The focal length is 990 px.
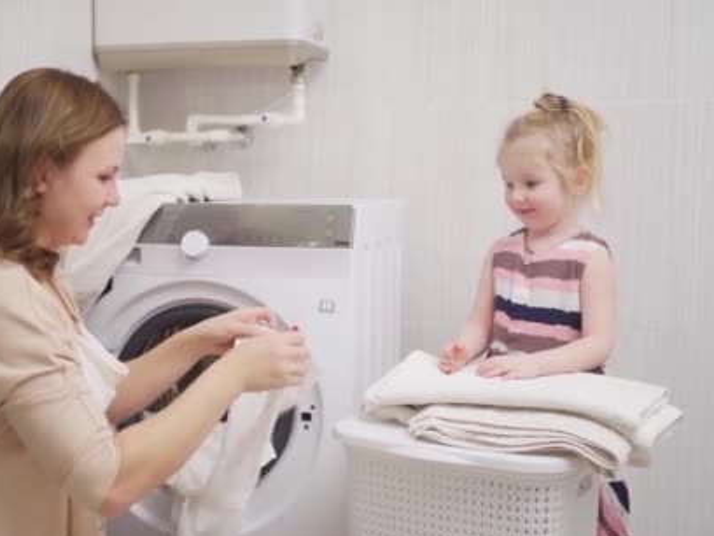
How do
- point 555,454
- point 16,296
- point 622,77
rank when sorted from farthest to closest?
point 622,77, point 555,454, point 16,296

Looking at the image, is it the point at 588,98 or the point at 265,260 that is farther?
the point at 588,98

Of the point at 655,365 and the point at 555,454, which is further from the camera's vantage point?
the point at 655,365

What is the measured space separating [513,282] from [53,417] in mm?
962

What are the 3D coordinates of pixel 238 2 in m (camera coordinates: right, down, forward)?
(-0.26, -0.59, 2.20)

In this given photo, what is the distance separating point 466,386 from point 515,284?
0.36m

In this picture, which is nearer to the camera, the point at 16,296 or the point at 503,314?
the point at 16,296

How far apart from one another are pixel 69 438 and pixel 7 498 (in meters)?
0.18

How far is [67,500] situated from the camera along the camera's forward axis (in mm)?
1266

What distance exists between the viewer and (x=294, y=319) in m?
1.84

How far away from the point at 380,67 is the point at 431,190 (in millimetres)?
313

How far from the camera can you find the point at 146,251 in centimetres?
192

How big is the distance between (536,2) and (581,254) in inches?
29.2

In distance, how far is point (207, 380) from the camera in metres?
1.25

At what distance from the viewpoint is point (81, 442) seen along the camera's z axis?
3.56 feet

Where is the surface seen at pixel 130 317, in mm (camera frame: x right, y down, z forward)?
(-447, 99, 1941)

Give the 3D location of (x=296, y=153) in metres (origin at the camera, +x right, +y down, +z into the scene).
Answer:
(-0.15, -0.28, 2.42)

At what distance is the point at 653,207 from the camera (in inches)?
86.8

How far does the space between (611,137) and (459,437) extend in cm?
101

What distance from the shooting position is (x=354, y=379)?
1.85 m

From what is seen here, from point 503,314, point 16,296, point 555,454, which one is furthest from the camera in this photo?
point 503,314

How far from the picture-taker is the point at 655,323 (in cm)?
222

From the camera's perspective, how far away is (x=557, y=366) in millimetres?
1656
